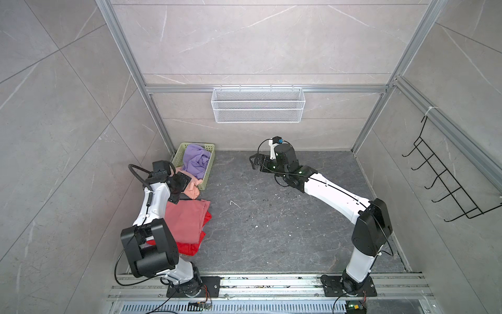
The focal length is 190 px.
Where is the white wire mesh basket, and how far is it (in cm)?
(230, 107), 95.3 cm
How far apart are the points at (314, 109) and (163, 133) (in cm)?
87.5
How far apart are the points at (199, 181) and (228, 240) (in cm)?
31.6
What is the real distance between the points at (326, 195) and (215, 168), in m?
0.740
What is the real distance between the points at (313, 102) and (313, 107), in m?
0.028
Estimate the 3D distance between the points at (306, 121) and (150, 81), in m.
0.825
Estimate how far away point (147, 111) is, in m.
0.992
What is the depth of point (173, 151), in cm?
123.3
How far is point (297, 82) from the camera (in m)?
0.924
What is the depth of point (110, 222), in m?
0.747
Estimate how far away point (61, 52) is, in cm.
55.1
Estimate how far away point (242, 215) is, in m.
0.949
